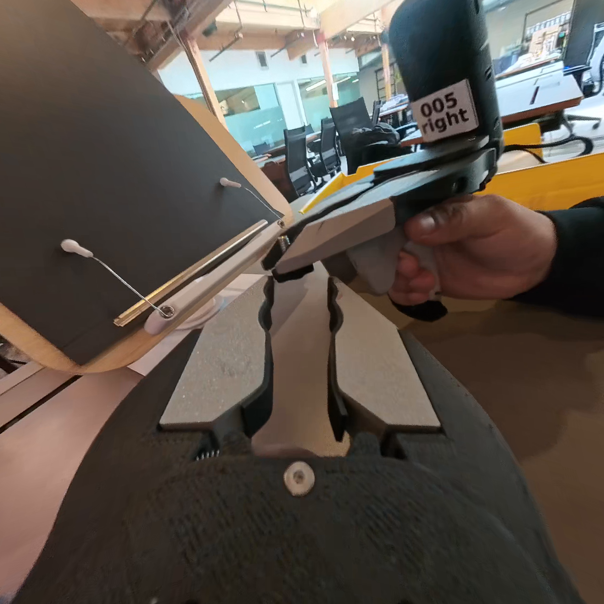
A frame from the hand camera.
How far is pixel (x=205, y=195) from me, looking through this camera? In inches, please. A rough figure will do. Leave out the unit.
12

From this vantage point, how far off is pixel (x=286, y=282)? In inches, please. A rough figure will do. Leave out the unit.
16

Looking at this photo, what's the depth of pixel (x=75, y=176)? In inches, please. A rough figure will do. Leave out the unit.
9

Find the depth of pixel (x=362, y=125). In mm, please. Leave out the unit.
2053

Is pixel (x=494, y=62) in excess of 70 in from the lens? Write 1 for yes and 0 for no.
1

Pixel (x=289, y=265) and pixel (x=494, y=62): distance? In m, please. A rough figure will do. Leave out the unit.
6.77

